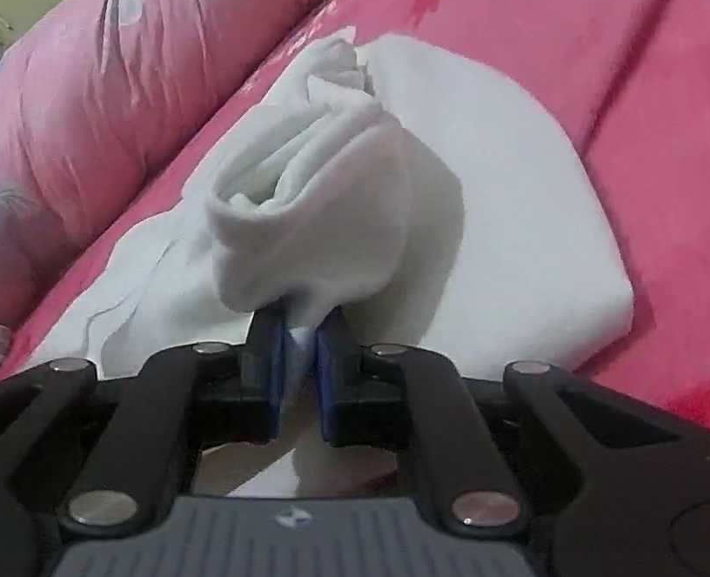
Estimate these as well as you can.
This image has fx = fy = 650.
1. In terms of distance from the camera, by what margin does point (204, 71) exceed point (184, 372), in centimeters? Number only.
57.3
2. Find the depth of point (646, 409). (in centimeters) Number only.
8.1
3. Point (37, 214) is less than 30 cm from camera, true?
no
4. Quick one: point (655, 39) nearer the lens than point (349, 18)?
yes
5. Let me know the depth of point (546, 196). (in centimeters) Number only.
14.2
